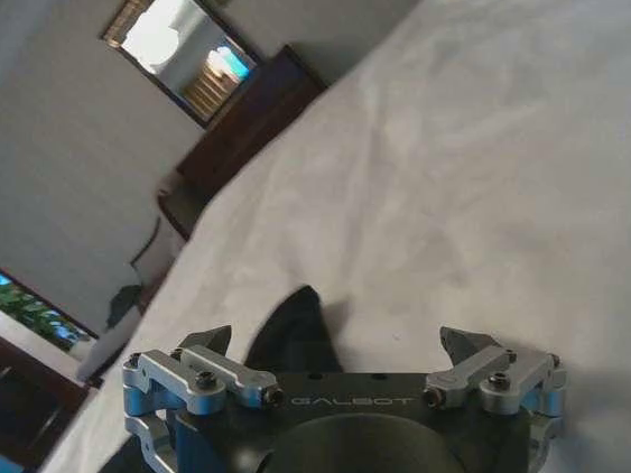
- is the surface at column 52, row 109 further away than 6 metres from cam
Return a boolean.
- false
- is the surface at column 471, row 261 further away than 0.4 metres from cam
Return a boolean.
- false
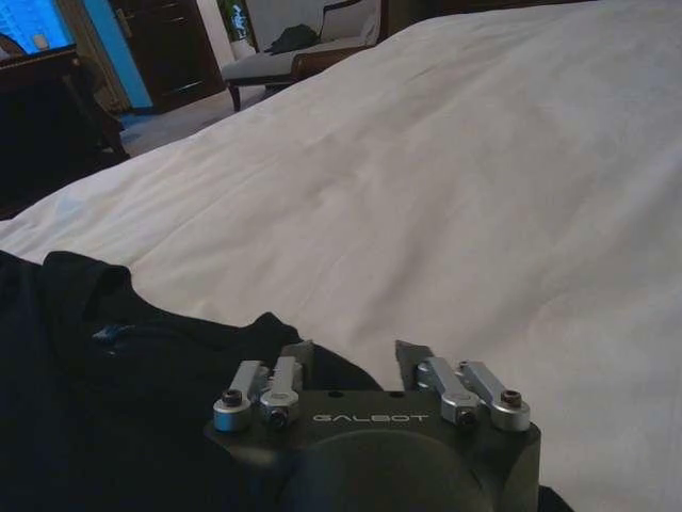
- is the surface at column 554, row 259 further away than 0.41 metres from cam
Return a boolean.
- false
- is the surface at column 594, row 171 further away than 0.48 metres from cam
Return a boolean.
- false
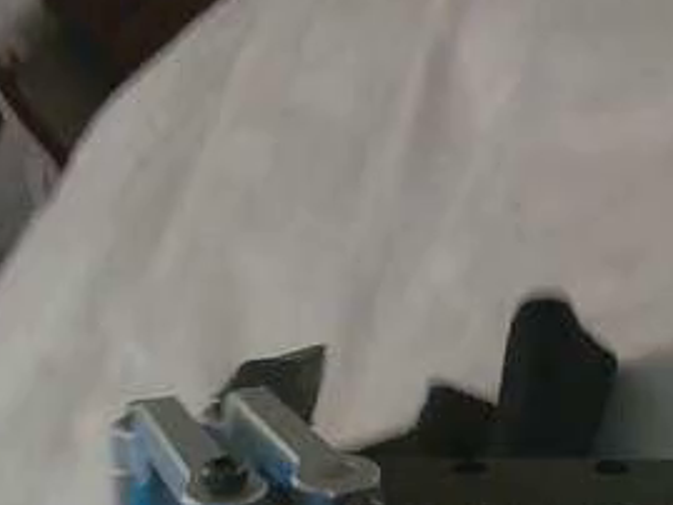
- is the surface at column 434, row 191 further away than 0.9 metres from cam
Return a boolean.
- false
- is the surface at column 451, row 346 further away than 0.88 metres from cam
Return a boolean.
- false
